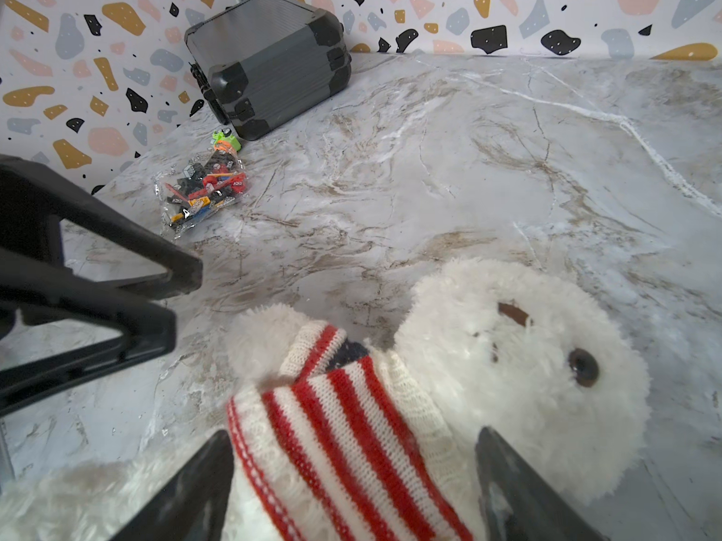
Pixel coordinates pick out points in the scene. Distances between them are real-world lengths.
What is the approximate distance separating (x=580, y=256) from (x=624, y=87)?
9.44 inches

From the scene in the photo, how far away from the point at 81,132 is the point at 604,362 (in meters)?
0.80

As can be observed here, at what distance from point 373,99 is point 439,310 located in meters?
0.42

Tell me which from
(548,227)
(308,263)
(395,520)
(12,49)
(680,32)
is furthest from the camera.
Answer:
(12,49)

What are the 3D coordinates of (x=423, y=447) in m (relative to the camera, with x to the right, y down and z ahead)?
(0.027, 0.071, 0.137)

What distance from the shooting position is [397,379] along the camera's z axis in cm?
15.1

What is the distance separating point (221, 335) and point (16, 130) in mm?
544

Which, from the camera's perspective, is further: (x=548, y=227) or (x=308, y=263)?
(x=308, y=263)

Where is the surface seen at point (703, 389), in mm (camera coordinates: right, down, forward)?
(206, 67, 194)

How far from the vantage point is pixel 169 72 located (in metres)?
0.63

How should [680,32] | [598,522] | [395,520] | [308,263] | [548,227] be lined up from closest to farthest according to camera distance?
[395,520]
[598,522]
[548,227]
[308,263]
[680,32]

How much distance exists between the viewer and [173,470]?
0.547 feet

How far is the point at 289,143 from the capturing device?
0.47 metres

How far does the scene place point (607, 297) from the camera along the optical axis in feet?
0.78

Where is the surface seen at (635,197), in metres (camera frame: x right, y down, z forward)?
(0.239, -0.060, 0.278)

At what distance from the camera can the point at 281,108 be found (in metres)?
0.49

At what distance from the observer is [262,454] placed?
124mm

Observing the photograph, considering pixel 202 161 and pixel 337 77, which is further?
pixel 337 77

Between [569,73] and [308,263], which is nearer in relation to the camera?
[308,263]

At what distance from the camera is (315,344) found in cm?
17.0

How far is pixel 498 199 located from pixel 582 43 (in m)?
0.30

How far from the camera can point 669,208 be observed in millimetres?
264

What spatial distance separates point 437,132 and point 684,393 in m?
0.33
